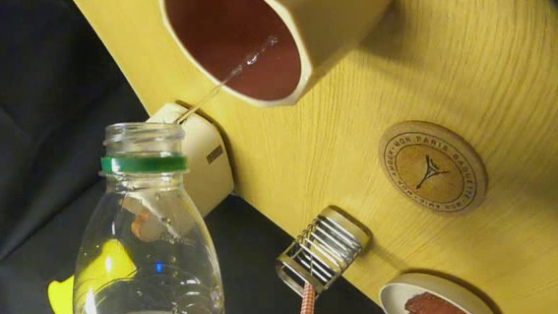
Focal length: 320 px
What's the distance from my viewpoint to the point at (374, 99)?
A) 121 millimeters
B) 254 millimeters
B)
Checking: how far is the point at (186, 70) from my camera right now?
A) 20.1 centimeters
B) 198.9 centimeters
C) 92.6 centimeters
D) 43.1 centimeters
D)
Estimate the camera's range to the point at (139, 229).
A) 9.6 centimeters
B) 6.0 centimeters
A)
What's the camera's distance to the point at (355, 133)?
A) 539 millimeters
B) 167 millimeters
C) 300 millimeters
C)
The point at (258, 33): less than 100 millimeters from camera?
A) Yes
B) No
B)
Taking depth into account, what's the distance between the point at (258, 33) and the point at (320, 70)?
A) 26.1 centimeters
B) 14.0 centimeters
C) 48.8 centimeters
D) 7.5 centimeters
D)
